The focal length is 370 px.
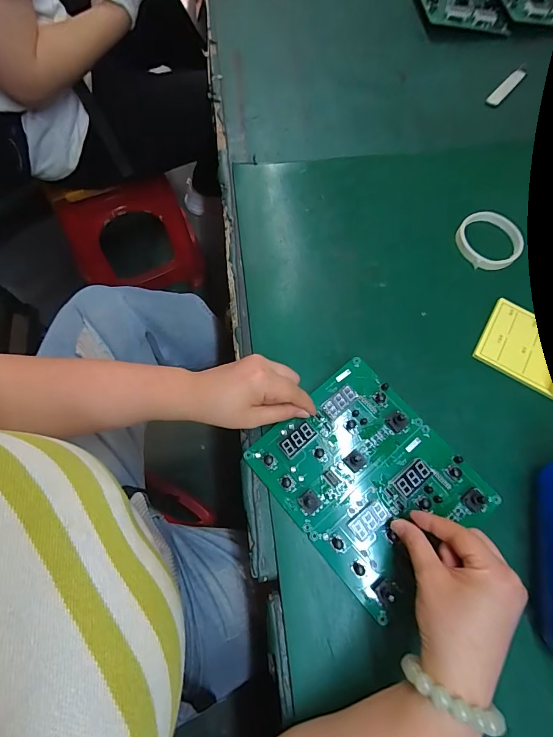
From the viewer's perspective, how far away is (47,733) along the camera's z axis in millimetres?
154

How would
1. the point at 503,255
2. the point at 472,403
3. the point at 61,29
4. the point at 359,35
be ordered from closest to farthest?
the point at 472,403
the point at 503,255
the point at 61,29
the point at 359,35

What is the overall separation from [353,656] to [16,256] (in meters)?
1.805

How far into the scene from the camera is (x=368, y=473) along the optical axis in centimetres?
37.5

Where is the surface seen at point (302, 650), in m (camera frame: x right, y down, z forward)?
(0.023, 0.253, 0.332)

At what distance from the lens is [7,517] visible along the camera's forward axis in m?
0.194

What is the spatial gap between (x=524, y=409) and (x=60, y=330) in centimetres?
62.8

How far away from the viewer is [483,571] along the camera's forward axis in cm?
26.8

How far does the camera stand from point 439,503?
1.195 feet

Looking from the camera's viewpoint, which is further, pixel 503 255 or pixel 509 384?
pixel 503 255

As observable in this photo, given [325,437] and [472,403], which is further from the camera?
[472,403]

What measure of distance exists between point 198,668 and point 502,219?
2.365 ft

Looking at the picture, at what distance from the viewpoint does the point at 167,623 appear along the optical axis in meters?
0.230

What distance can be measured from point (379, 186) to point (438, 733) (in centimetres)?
59.1

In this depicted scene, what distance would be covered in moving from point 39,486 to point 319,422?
0.831ft

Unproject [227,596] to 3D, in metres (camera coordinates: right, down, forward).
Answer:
(-0.067, 0.311, 0.501)

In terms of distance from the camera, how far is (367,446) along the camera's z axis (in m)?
0.383

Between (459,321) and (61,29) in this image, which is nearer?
(459,321)

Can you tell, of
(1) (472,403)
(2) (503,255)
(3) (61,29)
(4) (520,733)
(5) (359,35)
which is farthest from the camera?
(5) (359,35)

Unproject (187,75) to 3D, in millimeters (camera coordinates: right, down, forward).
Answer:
(-182, -600, 754)

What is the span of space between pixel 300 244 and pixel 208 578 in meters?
0.474

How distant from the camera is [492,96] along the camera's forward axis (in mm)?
652

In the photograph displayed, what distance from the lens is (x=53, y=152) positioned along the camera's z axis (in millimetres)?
706
